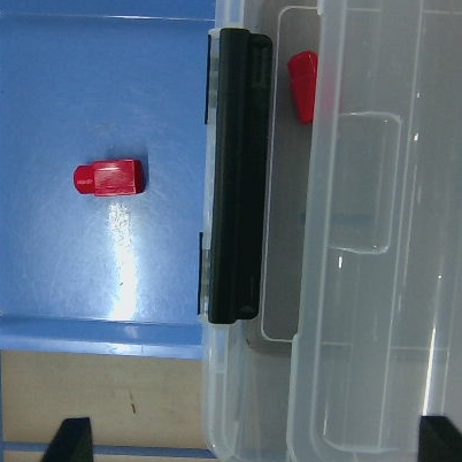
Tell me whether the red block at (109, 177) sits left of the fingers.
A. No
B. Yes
B. Yes
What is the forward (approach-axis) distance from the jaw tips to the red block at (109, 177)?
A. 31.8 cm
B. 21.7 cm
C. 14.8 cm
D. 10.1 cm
A. 31.8 cm
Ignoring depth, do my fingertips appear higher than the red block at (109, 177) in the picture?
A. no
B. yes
A. no
